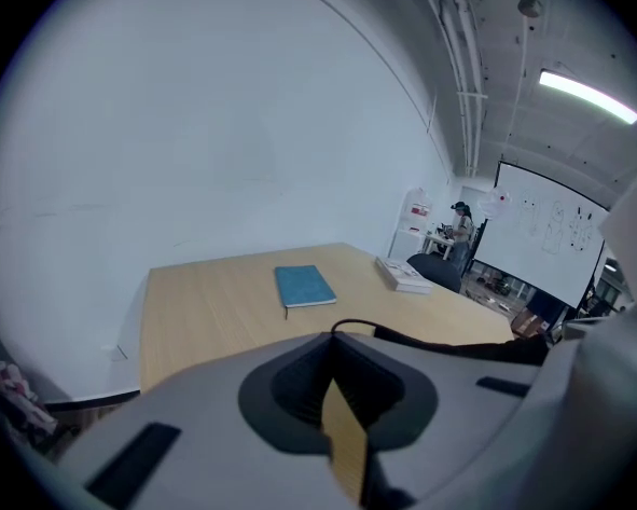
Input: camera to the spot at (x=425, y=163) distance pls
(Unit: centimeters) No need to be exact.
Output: Approximately 161 cm.
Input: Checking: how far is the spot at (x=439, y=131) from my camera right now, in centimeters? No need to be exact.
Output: It's about 162 cm away.
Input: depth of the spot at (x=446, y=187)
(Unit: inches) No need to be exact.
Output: Somewhere near 115 in.
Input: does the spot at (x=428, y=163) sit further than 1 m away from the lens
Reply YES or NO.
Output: YES
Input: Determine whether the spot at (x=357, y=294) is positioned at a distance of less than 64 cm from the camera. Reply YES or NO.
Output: YES
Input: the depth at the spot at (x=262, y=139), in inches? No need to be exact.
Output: Roughly 20 in from the viewpoint.
